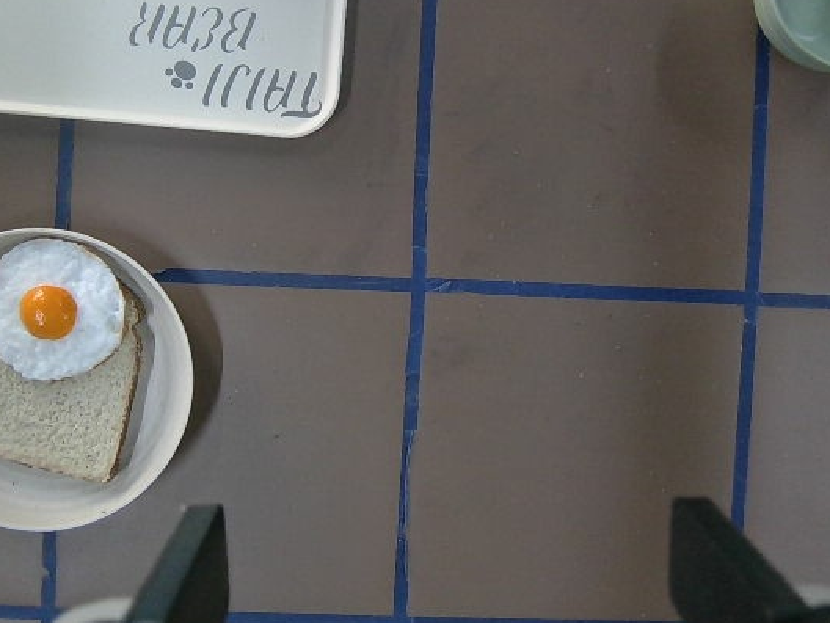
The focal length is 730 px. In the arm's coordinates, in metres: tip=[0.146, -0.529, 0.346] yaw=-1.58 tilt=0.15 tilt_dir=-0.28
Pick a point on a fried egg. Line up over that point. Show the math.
Fried egg: pixel (52, 309)
Where the gripper would land: (388, 356)
Offset right in the image ≈ -0.216 m
Offset up in the image ≈ 0.038 m
Image right, in the arm's axes = (cos(yaw), sin(yaw)) = (cos(-1.58), sin(-1.58)) = (-0.009, -1.000)
Image up, in the arm's axes = (-sin(yaw), cos(yaw)) = (1.000, -0.009)
Move = offset right × image right + offset up × image up = -0.216 × (-0.009, -1.000) + 0.038 × (1.000, -0.009) = (0.040, 0.216) m
New position = tip + move = (0.146, -0.529) + (0.040, 0.216) = (0.186, -0.313) m
Distance to move = √(0.040² + 0.216²) = 0.220 m
Already lined up (within 0.02 m)? 0.220 ≥ 0.02, so no
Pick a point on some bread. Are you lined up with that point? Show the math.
Bread: pixel (57, 426)
Where the gripper would land: (388, 356)
Offset right in the image ≈ -0.222 m
Offset up in the image ≈ -0.040 m
Image right, in the arm's axes = (cos(yaw), sin(yaw)) = (cos(-1.58), sin(-1.58)) = (-0.009, -1.000)
Image up, in the arm's axes = (-sin(yaw), cos(yaw)) = (1.000, -0.009)
Move = offset right × image right + offset up × image up = -0.222 × (-0.009, -1.000) + (-0.040) × (1.000, -0.009) = (-0.038, 0.222) m
New position = tip + move = (0.146, -0.529) + (-0.038, 0.222) = (0.108, -0.307) m
Distance to move = √((-0.038)² + 0.222²) = 0.225 m
Lined up (within 0.02 m)? 0.225 ≥ 0.02, so no
